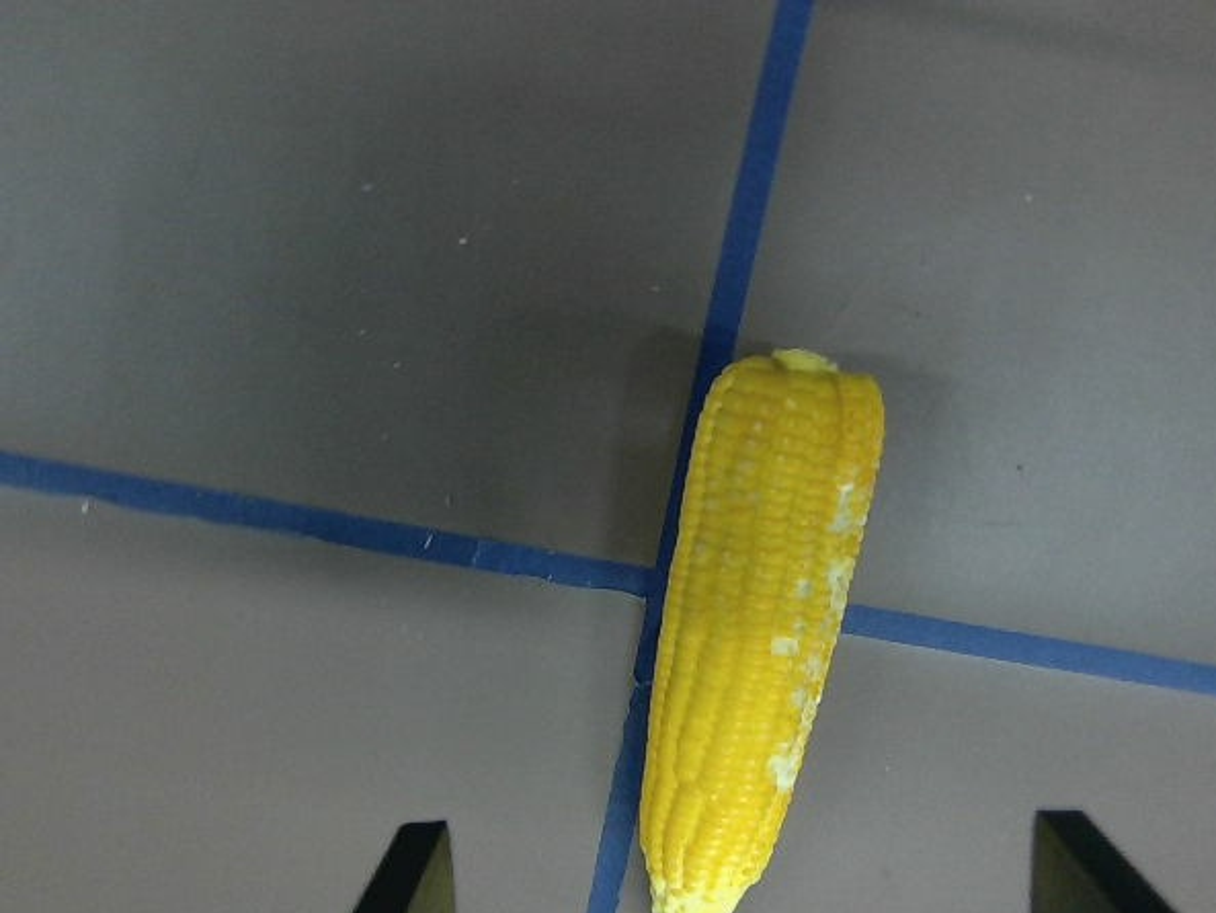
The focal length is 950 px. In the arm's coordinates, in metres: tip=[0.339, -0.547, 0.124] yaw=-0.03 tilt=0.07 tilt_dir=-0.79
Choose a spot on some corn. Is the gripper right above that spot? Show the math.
Corn: pixel (790, 429)
Where the gripper would land: (694, 659)
Offset right in the image ≈ 0.024 m
Offset up in the image ≈ 0.061 m
Image right, in the arm's axes = (cos(yaw), sin(yaw)) = (cos(-0.03), sin(-0.03)) = (1.000, -0.030)
Image up, in the arm's axes = (-sin(yaw), cos(yaw)) = (0.030, 1.000)
Move = offset right × image right + offset up × image up = 0.024 × (1.000, -0.030) + 0.061 × (0.030, 1.000) = (0.026, 0.060) m
Target = tip + move = (0.339, -0.547) + (0.026, 0.060) = (0.365, -0.487) m
Length of the move = √(0.026² + 0.060²) = 0.065 m
Lined up (within 0.02 m)? 0.065 ≥ 0.02, so no
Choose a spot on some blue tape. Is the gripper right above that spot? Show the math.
Blue tape: pixel (29, 472)
Where the gripper would land: (694, 659)
Offset right in the image ≈ -0.190 m
Offset up in the image ≈ 0.049 m
Image right, in the arm's axes = (cos(yaw), sin(yaw)) = (cos(-0.03), sin(-0.03)) = (1.000, -0.030)
Image up, in the arm's axes = (-sin(yaw), cos(yaw)) = (0.030, 1.000)
Move = offset right × image right + offset up × image up = -0.190 × (1.000, -0.030) + 0.049 × (0.030, 1.000) = (-0.189, 0.055) m
Target = tip + move = (0.339, -0.547) + (-0.189, 0.055) = (0.150, -0.492) m
Length of the move = √((-0.189)² + 0.055²) = 0.197 m
Lined up (within 0.02 m)? 0.197 ≥ 0.02, so no
